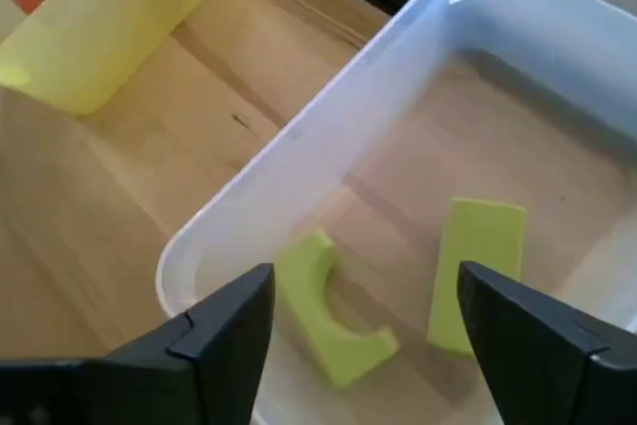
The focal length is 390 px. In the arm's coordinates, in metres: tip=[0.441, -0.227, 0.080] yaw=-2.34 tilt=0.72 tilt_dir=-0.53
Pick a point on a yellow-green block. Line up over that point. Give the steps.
Yellow-green block: pixel (484, 230)
Spot straight below the gripper: (389, 307)
Offset right in the image ~ 0.043 m
Offset up in the image ~ 0.028 m
Image right, in the arm's axes = (cos(yaw), sin(yaw)) = (cos(-2.34), sin(-2.34)) = (-0.696, -0.718)
Image up, in the arm's axes = (-sin(yaw), cos(yaw)) = (0.718, -0.696)
Move = offset right * image right + offset up * image up = 0.043 * (-0.696, -0.718) + 0.028 * (0.718, -0.696) = (-0.010, -0.050) m
Target = tip + move = (0.441, -0.227) + (-0.010, -0.050) = (0.431, -0.277) m
Distance to move = sqrt((-0.010)**2 + (-0.050)**2) = 0.051 m
Lined up before the move (within 0.02 m)? 0.051 >= 0.02, so no
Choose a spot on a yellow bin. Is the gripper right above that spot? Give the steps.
Yellow bin: pixel (62, 54)
Spot straight below the gripper: (389, 307)
Offset right in the image ~ -0.172 m
Offset up in the image ~ 0.136 m
Image right, in the arm's axes = (cos(yaw), sin(yaw)) = (cos(-2.34), sin(-2.34)) = (-0.696, -0.718)
Image up, in the arm's axes = (-sin(yaw), cos(yaw)) = (0.718, -0.696)
Move = offset right * image right + offset up * image up = -0.172 * (-0.696, -0.718) + 0.136 * (0.718, -0.696) = (0.217, 0.029) m
Target = tip + move = (0.441, -0.227) + (0.217, 0.029) = (0.658, -0.198) m
Distance to move = sqrt(0.217**2 + 0.029**2) = 0.219 m
Lined up (within 0.02 m)? 0.219 >= 0.02, so no
